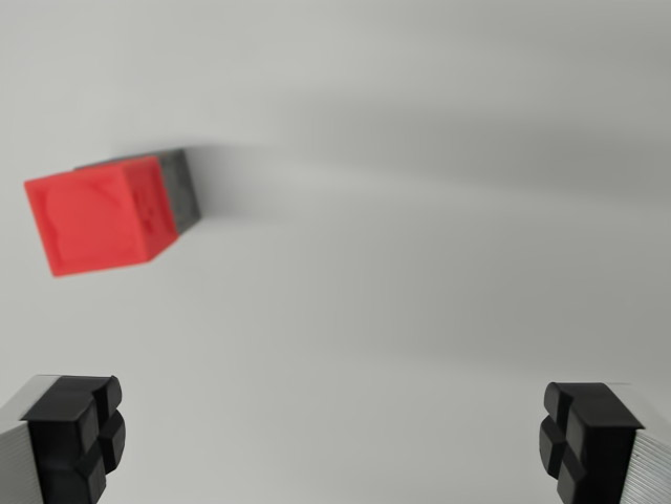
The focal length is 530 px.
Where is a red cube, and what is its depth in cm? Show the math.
Pixel: (96, 218)
Endpoints: (95, 166), (113, 266)
Span in pixels = √((113 − 95)² + (266 − 166)²) = 102 px
Actual span ≈ 5.4 cm
Depth = focal length × actual span ÷ span in pixels = 530 × 5.4 ÷ 102 = 28.1 cm
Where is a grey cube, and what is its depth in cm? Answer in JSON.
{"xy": [181, 190], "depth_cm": 36.5}
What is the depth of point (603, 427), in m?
0.09
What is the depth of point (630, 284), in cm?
39.9
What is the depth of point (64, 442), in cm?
8.9
